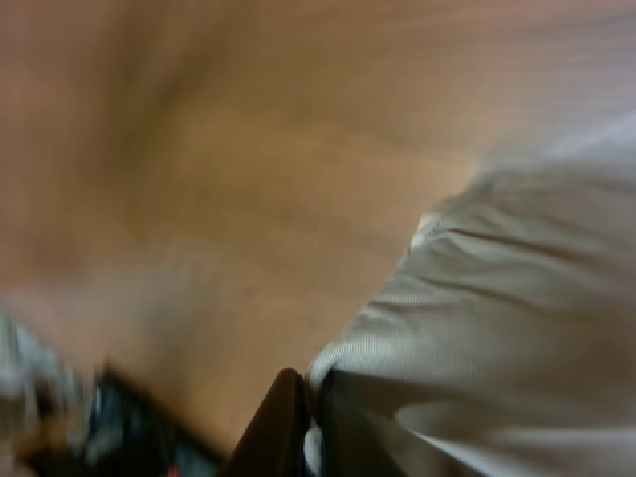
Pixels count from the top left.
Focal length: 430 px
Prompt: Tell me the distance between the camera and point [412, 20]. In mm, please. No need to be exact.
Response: 312 mm

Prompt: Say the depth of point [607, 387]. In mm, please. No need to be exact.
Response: 254 mm

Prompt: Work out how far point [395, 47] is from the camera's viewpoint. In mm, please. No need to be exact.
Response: 321 mm

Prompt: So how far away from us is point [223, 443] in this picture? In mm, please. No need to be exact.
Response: 480 mm

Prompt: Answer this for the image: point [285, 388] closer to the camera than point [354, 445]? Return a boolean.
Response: False

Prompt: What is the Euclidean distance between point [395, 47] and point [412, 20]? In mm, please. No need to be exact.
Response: 21 mm

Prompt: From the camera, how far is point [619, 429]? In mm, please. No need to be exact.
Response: 255 mm

